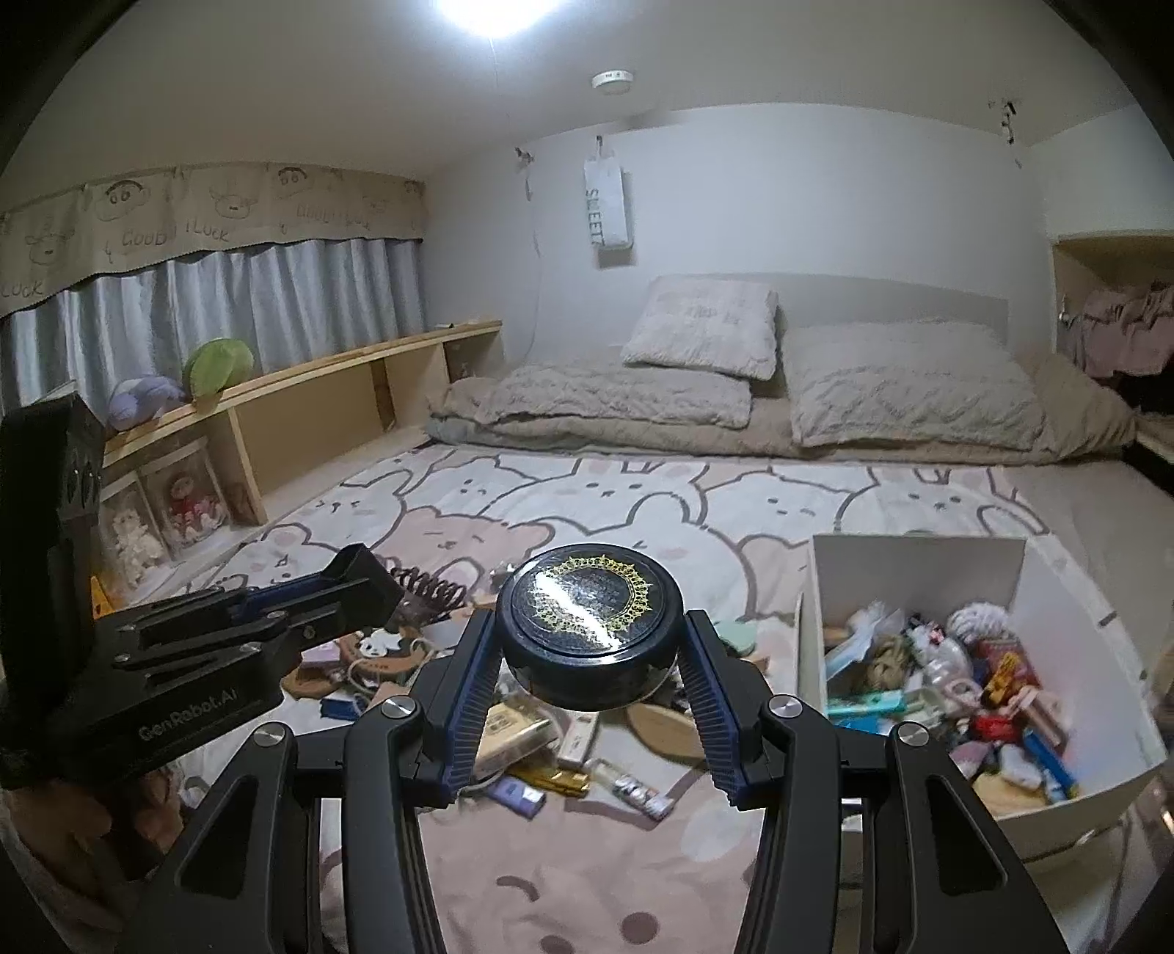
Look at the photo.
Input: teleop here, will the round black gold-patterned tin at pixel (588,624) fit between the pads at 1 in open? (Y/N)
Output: N
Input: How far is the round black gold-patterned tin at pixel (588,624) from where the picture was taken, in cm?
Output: around 10.4 cm
